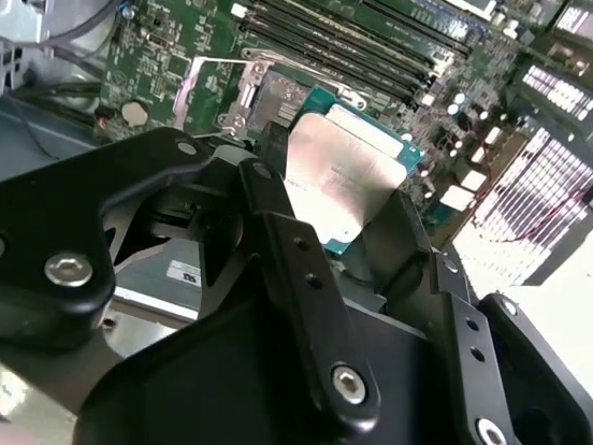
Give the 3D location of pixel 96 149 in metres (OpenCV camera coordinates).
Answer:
(-0.042, -0.015, 0.090)

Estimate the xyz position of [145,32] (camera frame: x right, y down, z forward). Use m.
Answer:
(-0.110, -0.138, 0.305)

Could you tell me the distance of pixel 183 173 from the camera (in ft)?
0.32

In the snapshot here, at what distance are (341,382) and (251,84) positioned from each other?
289 millimetres

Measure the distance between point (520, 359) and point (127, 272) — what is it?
0.745 ft

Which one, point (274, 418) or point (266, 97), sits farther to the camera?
point (266, 97)

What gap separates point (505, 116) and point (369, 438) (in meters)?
0.32

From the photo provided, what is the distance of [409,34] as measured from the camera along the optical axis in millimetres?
299

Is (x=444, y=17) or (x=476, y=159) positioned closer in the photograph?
(x=444, y=17)

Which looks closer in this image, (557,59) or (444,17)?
(557,59)

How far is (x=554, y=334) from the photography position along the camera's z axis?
1.640ft

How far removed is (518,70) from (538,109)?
0.05 m

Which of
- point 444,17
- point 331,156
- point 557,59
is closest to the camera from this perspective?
point 331,156

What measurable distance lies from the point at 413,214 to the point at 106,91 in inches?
11.27

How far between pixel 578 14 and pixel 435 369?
32.0 centimetres

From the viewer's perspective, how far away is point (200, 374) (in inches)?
2.44

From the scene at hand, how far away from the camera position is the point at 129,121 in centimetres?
34.0

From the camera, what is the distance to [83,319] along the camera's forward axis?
0.202 feet

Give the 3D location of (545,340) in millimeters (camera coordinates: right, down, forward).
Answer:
(60, 28, 102)

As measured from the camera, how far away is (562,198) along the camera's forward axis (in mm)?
249

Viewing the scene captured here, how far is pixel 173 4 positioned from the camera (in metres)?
0.29

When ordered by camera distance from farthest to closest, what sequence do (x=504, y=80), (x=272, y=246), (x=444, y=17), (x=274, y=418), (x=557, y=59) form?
(x=504, y=80)
(x=444, y=17)
(x=557, y=59)
(x=272, y=246)
(x=274, y=418)

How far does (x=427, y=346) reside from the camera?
0.09 meters
